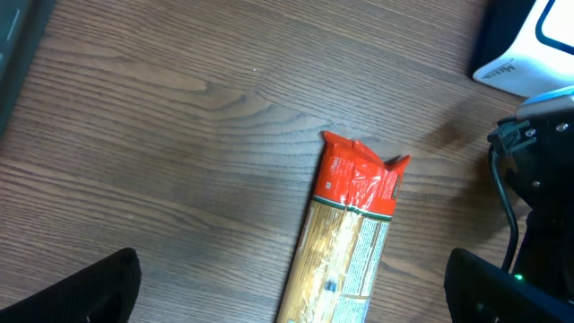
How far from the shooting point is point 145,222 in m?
0.283

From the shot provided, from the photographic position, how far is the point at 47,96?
0.270 m

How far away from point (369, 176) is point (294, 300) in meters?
0.140

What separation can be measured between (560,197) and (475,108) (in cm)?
13.2

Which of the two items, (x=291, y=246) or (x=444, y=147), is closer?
(x=291, y=246)

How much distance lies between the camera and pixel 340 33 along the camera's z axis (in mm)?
306

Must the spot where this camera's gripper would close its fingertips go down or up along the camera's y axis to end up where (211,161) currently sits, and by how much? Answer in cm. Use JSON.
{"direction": "up", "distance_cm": 3.4}

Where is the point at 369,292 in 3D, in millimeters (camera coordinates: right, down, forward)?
(79, 127, 283)

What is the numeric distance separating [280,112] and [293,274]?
163 mm

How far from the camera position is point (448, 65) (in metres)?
0.324

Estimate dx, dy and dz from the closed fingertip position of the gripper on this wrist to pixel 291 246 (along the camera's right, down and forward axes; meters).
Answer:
(0.004, 0.053, 0.208)

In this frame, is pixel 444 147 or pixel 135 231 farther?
pixel 444 147

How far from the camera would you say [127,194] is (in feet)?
0.921

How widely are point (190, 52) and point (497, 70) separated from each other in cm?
31.1

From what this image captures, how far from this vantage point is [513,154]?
0.248m

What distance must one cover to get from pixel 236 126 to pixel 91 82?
14.3cm

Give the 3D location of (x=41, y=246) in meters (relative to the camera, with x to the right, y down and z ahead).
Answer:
(-0.232, 0.079, 0.271)

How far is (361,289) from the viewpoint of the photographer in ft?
0.912

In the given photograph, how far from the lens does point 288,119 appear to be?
301mm

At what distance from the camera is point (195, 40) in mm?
287

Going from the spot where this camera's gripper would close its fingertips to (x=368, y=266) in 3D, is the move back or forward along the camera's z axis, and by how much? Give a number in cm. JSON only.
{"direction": "forward", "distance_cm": 18.2}

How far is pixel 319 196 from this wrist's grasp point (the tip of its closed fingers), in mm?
189

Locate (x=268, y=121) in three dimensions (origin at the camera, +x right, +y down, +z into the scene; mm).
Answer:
(-20, -42, 298)

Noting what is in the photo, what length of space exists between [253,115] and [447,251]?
0.263m
